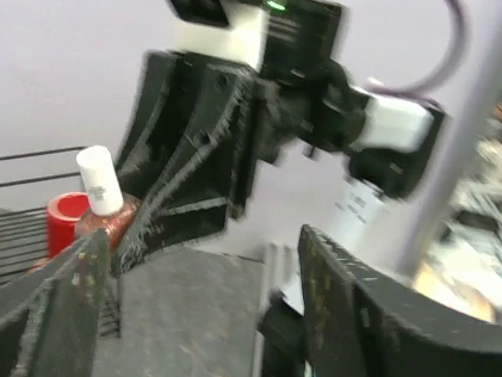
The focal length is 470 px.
Q: If the white cylindrical cap at [95, 160] is ranked as more distant from the camera than the red cup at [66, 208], is that ranking correct or wrong?
A) wrong
B) correct
A: A
Q: Where would the white cylindrical cap at [95, 160] land, top or bottom, once the image is given a quarter-turn clockwise?
A) top
B) bottom
A: A
Q: Would `dist(the white cylindrical cap at [95, 160]) > dist(the red cup)` evaluate to true, with dist measured from the camera?
A) yes
B) no
A: B
